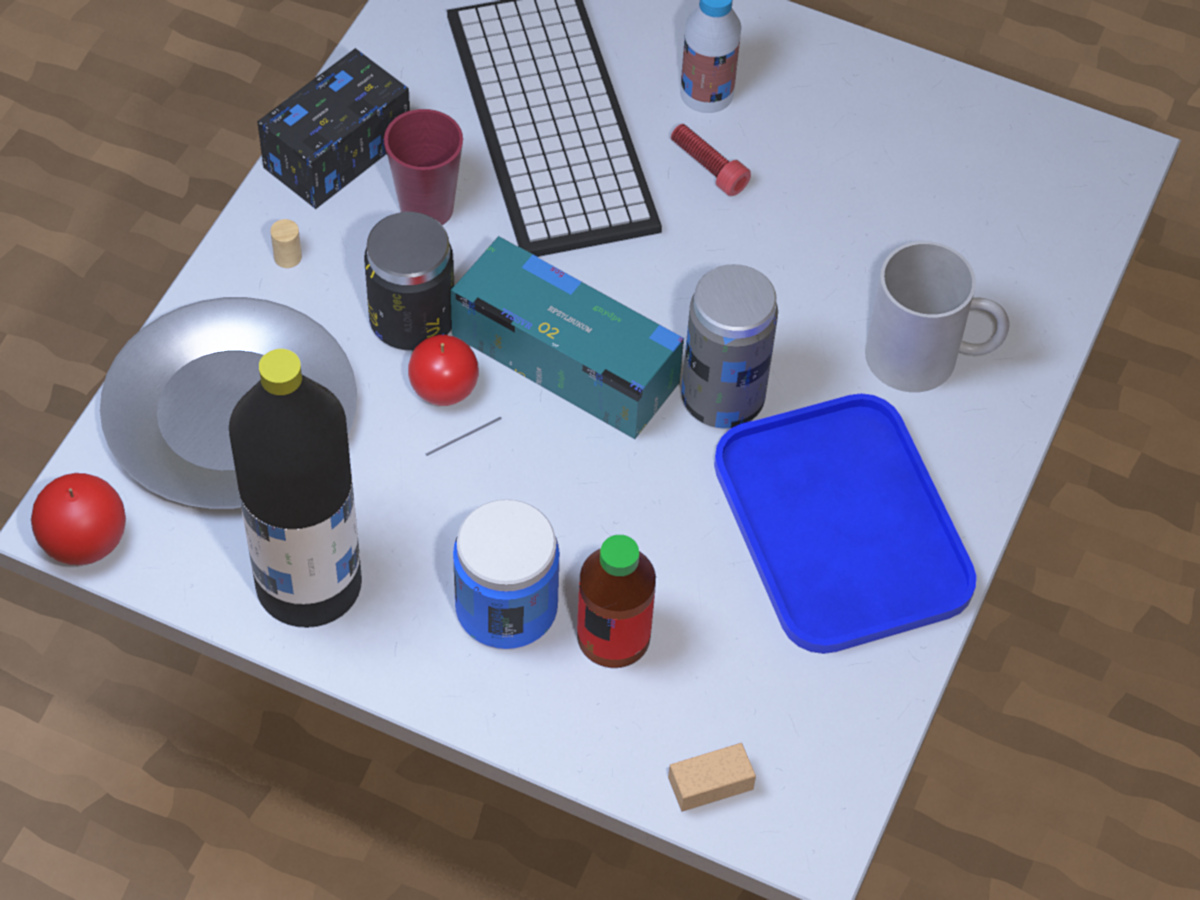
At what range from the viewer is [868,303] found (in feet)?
7.369

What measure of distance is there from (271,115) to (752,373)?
0.508 m

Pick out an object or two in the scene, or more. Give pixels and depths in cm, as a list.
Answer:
- keyboard (552, 125): 232.5 cm
- box (332, 127): 225.1 cm

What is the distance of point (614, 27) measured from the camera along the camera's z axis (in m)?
2.416

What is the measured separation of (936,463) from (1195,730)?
794 millimetres

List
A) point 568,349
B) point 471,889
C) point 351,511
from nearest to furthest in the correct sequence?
point 351,511
point 568,349
point 471,889

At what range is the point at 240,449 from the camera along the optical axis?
186.1 centimetres

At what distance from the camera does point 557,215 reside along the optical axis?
7.441 ft

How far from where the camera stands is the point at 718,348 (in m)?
2.066

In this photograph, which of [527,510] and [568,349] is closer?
[527,510]

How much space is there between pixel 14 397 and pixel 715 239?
42.20 inches

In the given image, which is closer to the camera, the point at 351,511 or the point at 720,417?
the point at 351,511

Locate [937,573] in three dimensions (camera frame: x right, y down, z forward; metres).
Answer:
(0.281, 0.103, 2.093)

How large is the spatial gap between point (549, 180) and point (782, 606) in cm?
48.1

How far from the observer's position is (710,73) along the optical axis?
91.12 inches

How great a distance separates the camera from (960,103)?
237.7cm

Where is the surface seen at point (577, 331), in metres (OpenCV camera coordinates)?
(-0.019, -0.101, 2.135)

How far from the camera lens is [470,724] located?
2007 mm
